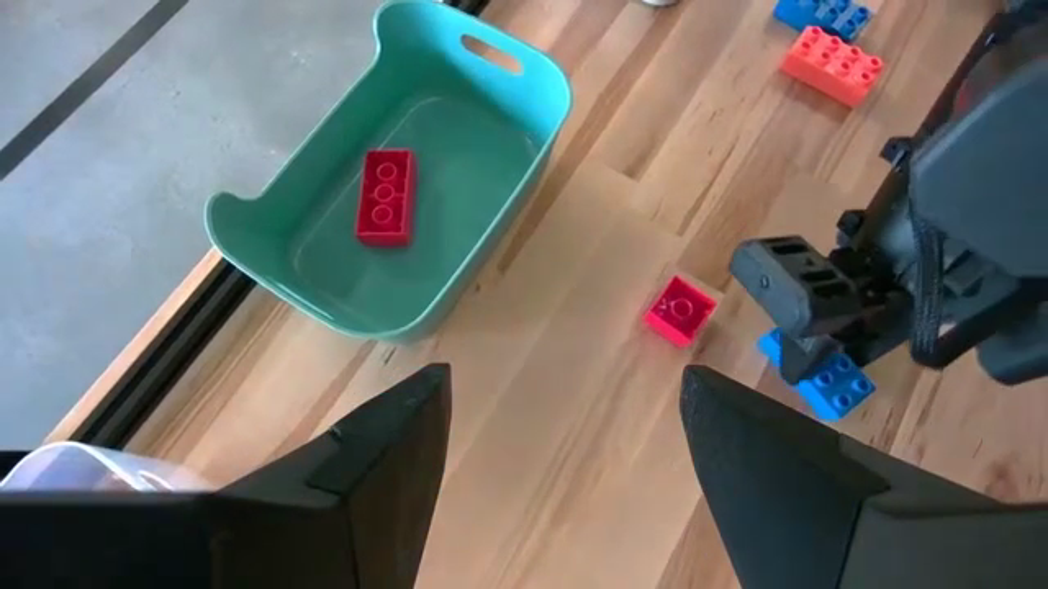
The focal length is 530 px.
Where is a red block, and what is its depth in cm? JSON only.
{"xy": [824, 62], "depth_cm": 38.5}
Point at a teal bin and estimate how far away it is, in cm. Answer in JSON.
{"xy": [438, 103], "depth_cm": 39.3}
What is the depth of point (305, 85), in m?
1.374
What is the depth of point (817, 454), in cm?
6.9
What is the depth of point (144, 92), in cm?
136.9
